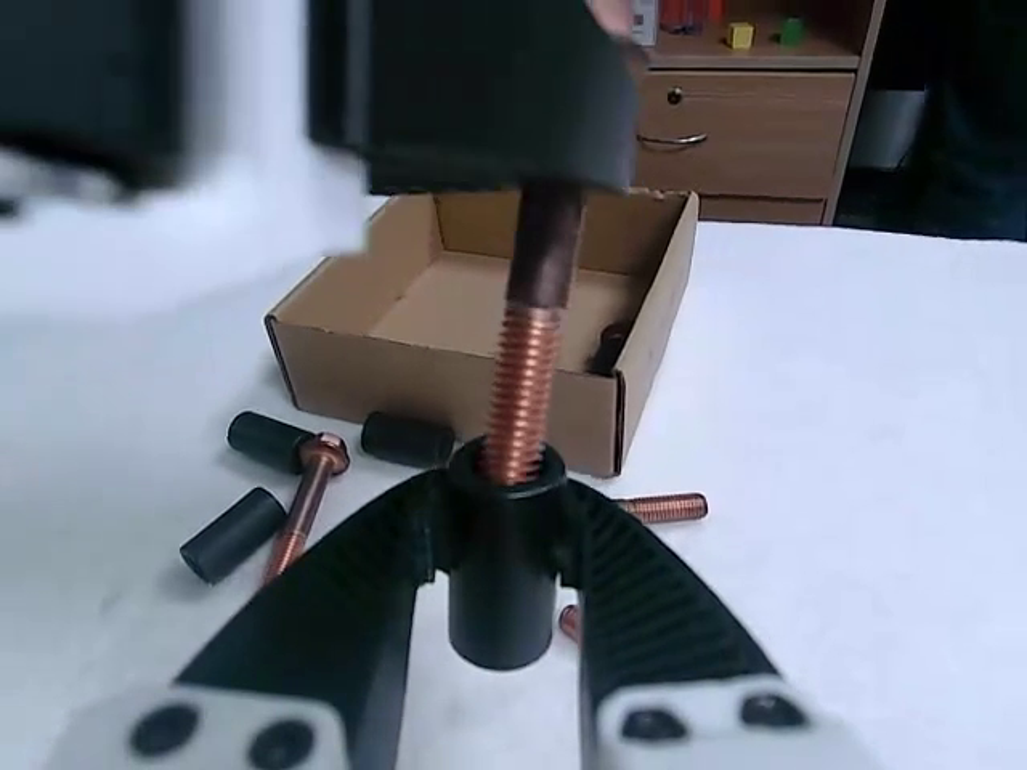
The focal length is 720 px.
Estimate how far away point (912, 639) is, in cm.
22.9
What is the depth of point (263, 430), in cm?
29.2
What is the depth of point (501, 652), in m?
0.134
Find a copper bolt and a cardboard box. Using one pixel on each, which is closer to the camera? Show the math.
Copper bolt: at (323, 456), depth ≈ 28.4 cm
Cardboard box: at (422, 289), depth ≈ 40.9 cm
Compare the depths: 28.4 < 40.9
Closer to the camera: copper bolt
